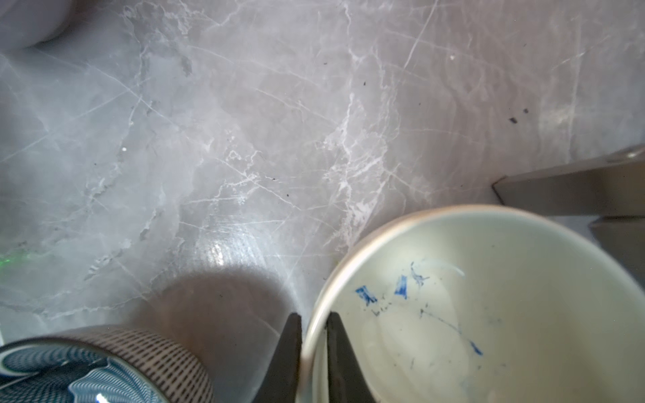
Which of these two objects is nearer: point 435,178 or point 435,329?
point 435,329

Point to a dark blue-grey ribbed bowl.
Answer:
[104, 362]

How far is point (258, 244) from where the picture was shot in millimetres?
136

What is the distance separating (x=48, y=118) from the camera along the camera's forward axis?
148 millimetres

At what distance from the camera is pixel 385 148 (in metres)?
0.14

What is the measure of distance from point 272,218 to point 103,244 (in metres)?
0.11

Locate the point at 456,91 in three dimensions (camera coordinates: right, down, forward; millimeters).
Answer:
(87, -61, 139)

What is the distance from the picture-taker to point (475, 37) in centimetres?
14.2

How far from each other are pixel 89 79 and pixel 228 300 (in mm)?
163

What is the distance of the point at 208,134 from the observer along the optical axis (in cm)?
14.3

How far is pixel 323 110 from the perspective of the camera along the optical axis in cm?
14.1

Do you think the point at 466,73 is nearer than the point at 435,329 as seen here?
No

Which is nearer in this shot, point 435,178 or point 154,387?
point 154,387

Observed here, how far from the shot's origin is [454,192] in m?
0.14

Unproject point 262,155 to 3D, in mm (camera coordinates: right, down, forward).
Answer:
(-33, -24, 141)

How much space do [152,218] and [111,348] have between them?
0.256ft

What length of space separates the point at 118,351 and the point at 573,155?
24.0 centimetres

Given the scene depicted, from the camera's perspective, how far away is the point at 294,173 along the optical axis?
0.14 m

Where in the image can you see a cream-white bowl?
(488,296)
